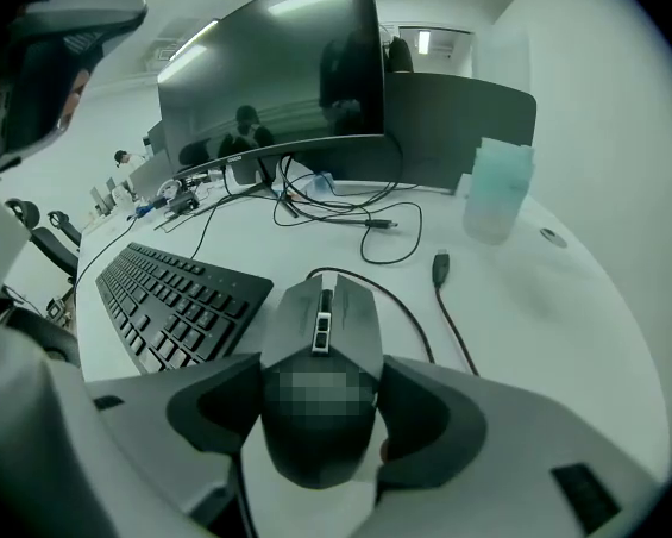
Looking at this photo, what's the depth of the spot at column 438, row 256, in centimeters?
18.6 centimeters.
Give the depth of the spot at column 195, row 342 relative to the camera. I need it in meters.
0.109 meters.
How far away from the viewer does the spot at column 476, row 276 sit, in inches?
6.9 inches.
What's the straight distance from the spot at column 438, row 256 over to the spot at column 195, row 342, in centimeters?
24.4 centimeters.
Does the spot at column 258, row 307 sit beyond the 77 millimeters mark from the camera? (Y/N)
Y.
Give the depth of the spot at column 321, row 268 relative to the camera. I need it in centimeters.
20.0 centimeters.
